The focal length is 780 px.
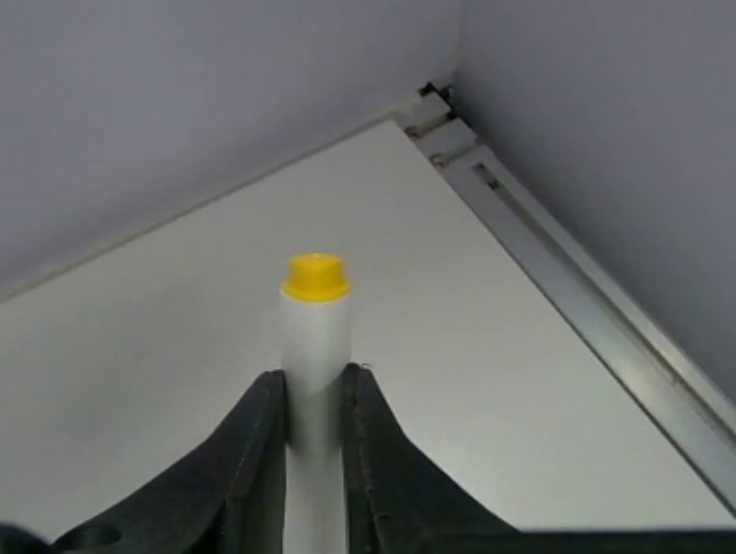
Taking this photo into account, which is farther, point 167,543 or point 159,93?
point 159,93

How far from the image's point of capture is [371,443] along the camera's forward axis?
105 millimetres

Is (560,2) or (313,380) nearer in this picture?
(313,380)

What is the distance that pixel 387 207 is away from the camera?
47.1 cm

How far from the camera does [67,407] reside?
0.399 metres

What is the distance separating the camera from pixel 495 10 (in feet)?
1.515

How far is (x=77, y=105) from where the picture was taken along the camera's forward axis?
38.6 cm

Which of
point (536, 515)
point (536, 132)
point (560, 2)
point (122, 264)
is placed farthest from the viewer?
point (536, 132)

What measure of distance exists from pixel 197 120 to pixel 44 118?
0.087m

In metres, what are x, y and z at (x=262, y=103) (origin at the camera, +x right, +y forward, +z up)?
(-0.063, 0.457, 0.102)

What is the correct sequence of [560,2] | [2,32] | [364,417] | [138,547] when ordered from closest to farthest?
[138,547], [364,417], [2,32], [560,2]

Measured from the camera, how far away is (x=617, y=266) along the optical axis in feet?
1.523

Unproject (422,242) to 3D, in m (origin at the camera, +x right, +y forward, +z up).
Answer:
(0.032, 0.455, 0.020)

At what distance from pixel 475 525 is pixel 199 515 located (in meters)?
0.029

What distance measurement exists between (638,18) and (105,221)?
31.0cm

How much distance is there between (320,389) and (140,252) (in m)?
0.344

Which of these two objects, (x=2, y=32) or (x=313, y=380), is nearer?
(x=313, y=380)

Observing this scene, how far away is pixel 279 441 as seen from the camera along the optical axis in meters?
0.121

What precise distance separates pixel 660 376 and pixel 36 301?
35.0 centimetres

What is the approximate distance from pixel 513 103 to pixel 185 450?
286mm

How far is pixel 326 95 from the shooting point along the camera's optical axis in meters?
0.484

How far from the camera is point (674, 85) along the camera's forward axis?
0.367 meters

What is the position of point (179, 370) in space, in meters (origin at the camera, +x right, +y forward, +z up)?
(-0.101, 0.411, -0.050)
